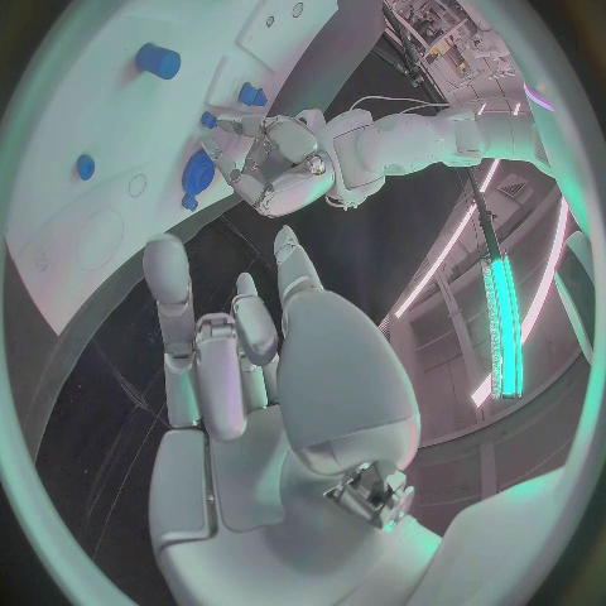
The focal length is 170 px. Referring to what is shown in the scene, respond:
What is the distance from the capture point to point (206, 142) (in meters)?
0.170

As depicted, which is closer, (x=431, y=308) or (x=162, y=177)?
(x=162, y=177)

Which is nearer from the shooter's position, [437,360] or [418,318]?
[437,360]

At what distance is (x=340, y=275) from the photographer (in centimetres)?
110.2

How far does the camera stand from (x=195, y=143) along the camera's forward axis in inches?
6.39

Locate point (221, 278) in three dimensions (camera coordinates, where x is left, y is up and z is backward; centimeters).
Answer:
(40.5, 10.3, -86.5)

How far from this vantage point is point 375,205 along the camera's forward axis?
2.887 feet

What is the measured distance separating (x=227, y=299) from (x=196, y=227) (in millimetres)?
550

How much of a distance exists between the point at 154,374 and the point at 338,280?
110.0 centimetres

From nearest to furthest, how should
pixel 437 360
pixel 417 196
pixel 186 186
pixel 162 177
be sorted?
pixel 162 177
pixel 186 186
pixel 417 196
pixel 437 360

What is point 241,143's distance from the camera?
25.7 cm

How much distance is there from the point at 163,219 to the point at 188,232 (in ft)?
0.337

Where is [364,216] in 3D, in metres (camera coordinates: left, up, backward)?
(-0.398, 0.406, -0.917)

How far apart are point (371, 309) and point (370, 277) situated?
22.0 cm

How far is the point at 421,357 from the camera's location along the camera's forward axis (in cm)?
222.5

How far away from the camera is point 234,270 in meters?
0.938

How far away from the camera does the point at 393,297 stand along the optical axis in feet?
3.697

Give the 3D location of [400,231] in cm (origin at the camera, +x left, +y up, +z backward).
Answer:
(-65.4, 35.6, -92.4)

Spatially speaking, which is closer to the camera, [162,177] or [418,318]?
[162,177]

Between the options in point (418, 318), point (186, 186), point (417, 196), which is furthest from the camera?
point (418, 318)

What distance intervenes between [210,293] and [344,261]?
0.801m

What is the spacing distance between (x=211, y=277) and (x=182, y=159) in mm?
735

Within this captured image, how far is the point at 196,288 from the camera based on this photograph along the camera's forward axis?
0.755 meters
